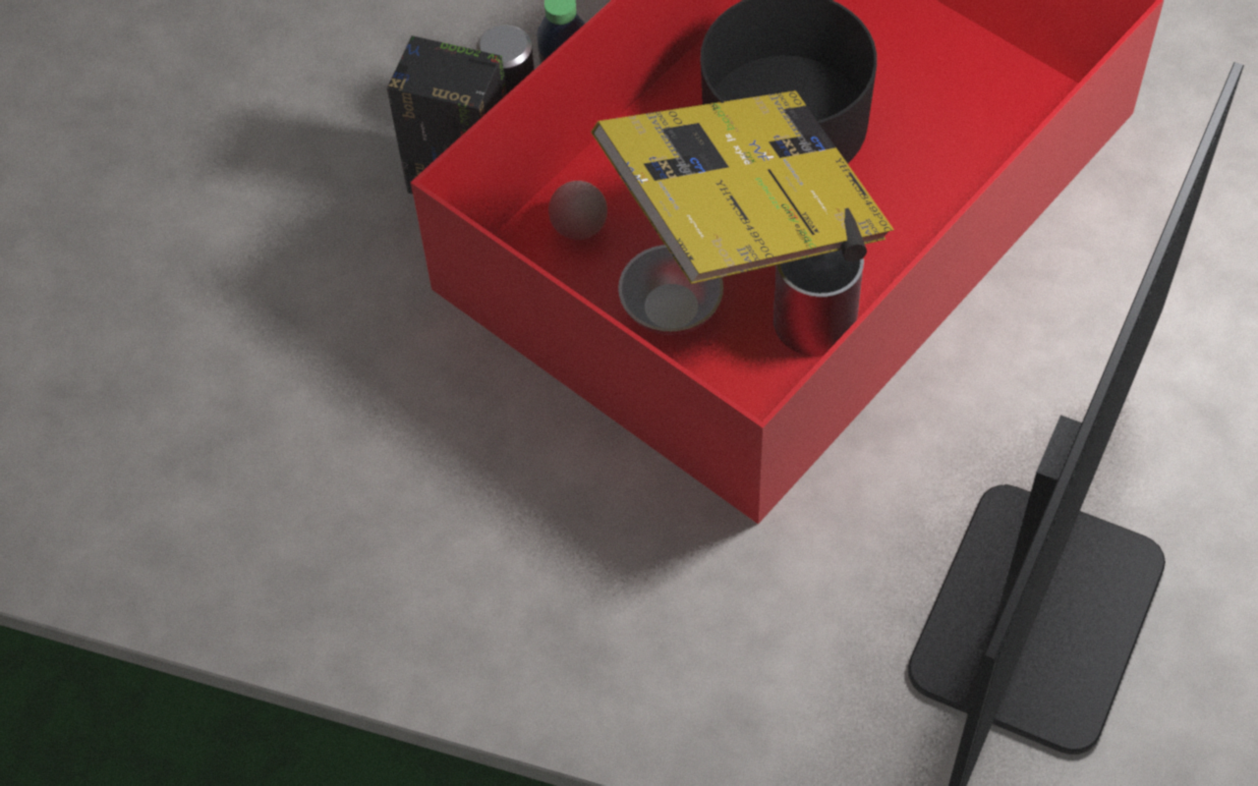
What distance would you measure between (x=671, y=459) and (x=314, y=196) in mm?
465

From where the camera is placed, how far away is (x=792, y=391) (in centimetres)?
176.9

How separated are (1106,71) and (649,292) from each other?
0.470 meters

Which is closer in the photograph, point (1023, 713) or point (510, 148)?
point (1023, 713)

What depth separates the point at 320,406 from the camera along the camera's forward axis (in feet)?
6.480

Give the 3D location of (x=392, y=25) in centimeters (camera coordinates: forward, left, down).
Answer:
(221.5, 24.6, -38.3)

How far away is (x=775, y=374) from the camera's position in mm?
1974

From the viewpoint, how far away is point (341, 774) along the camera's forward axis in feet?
8.741

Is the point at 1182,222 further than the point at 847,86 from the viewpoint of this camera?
No

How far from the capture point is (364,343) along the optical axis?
201.0 cm

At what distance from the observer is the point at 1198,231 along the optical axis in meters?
2.048

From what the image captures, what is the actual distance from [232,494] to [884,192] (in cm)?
69.1

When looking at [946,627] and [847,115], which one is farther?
[847,115]

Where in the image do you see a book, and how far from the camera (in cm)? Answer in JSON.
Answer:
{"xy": [739, 184], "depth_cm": 187.4}

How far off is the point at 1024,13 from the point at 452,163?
614 mm

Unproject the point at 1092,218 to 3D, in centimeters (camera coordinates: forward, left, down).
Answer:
(206.0, -44.9, -16.9)

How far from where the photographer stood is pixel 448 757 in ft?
8.765

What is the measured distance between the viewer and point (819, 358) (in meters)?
1.983

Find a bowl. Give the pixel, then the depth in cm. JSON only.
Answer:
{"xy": [666, 294], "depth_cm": 202.0}
